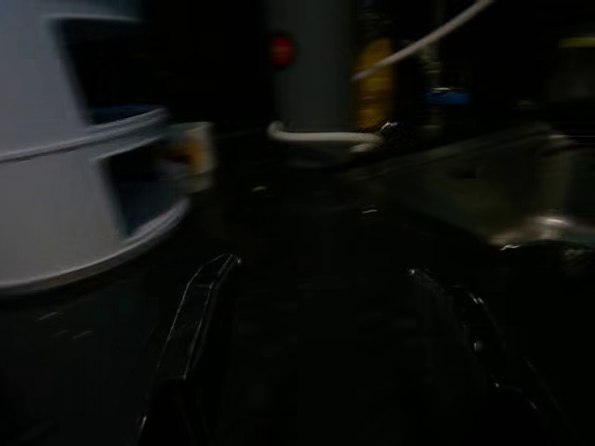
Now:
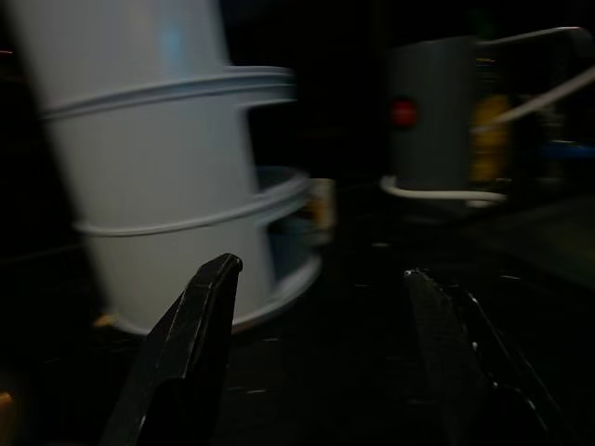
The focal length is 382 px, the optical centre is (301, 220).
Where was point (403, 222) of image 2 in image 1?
[288, 167]
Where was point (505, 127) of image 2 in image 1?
[388, 72]
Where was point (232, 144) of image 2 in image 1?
[47, 63]
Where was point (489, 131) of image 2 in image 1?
[373, 75]
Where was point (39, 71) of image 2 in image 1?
out of view
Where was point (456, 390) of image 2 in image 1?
on the gripper
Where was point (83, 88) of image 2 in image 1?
out of view
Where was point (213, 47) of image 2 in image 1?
out of view
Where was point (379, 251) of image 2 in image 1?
[256, 194]
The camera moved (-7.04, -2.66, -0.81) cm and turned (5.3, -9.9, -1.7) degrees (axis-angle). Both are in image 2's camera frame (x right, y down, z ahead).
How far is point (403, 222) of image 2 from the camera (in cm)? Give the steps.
Match in image 1: (288, 167)
Lens distortion: small
Without the rotation = (288, 167) rotated by (-5.3, 9.9, 1.7) degrees = (355, 203)
Disparity in x = 355 − 403 = -48 px
Pixels from centre = 355 − 301 = 54 px
Depth = (focal length × move right − pixels from centre × move ahead) ÷ disparity = (382 × (-7.04) − 54 × (-0.81)) ÷ (-48) = (-2689.28 − (-43.74)) ÷ (-48) = -2645.54 ÷ (-48) = 55.1 cm
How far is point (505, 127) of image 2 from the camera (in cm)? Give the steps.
Match in image 1: (388, 72)
Lens distortion: small
Without the rotation = (388, 72) rotated by (-5.3, 9.9, 1.7) degrees = (461, 108)
Disparity in x = 461 − 505 = -44 px
Pixels from centre = 461 − 301 = 160 px
Depth = (focal length × move right − pixels from centre × move ahead) ÷ disparity = (382 × (-7.04) − 160 × (-0.81)) ÷ (-44) = (-2689.28 − (-129.6)) ÷ (-44) = -2559.68 ÷ (-44) = 58.2 cm
